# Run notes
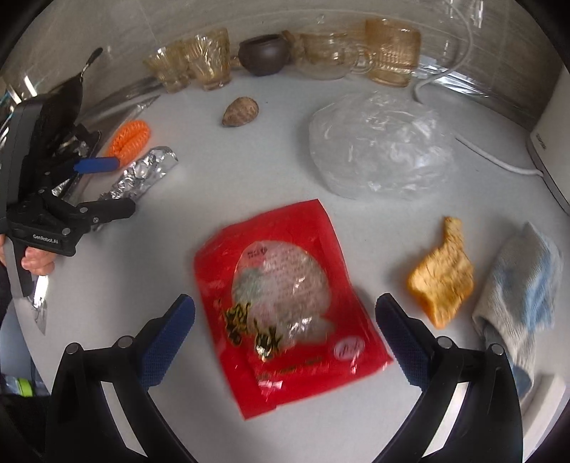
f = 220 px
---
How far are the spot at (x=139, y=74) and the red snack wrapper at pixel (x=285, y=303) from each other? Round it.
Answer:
55 centimeters.
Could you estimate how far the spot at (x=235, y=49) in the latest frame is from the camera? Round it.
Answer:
23 centimeters.
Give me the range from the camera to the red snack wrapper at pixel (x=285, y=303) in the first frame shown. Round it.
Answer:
12 centimeters.
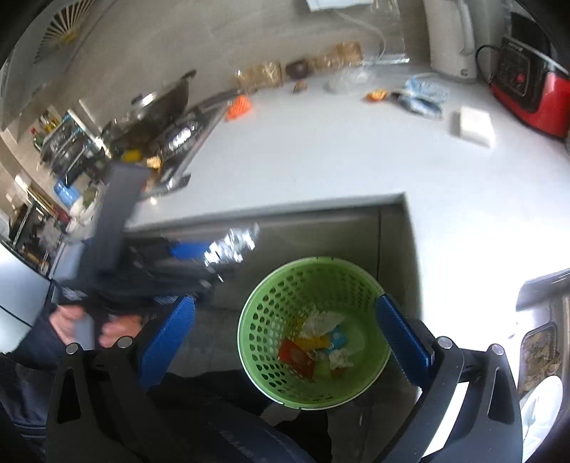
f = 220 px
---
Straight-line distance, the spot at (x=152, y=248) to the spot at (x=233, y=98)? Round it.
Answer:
70 centimeters.
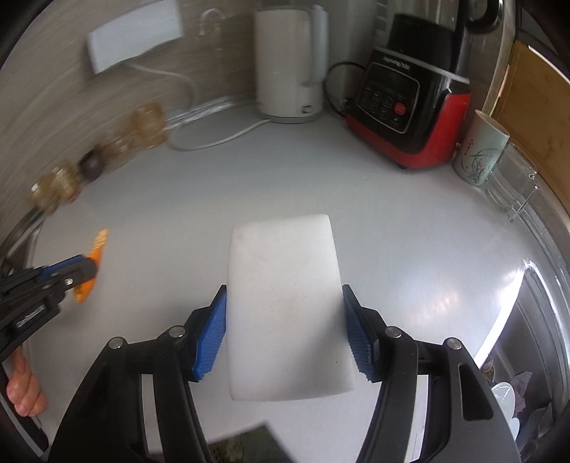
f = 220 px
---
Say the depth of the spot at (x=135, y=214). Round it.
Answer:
29 centimeters.
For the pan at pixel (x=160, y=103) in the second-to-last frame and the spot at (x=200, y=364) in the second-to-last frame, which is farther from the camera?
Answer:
The spot at (x=200, y=364) in the second-to-last frame.
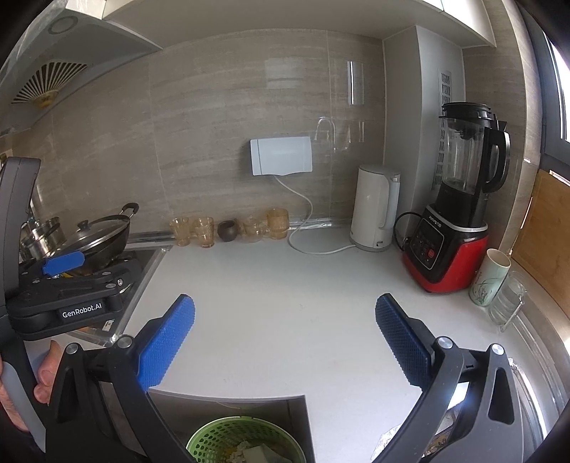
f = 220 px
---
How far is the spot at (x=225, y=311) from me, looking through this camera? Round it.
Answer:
48 centimeters.
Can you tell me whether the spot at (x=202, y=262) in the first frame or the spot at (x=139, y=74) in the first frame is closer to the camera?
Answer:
The spot at (x=202, y=262) in the first frame.
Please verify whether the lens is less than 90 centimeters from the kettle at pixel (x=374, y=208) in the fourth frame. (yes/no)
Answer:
Yes.
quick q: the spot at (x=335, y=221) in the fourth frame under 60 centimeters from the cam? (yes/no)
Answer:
No.
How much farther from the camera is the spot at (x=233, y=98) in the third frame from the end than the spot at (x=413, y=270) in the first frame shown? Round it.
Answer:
56 centimeters.
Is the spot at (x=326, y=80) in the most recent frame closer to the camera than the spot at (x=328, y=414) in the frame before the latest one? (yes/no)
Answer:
No.
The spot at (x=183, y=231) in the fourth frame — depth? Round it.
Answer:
72 centimeters.
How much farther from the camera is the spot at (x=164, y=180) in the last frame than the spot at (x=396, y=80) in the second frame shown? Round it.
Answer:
27 centimeters.
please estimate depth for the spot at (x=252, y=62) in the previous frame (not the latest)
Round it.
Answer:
42 centimeters.
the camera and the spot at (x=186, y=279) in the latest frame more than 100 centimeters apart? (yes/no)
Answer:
No.
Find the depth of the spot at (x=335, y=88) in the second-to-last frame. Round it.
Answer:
40 centimeters.
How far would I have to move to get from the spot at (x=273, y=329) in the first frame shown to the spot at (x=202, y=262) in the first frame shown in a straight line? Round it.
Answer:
6 centimeters.
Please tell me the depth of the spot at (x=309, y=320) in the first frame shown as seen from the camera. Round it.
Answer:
11 centimeters.
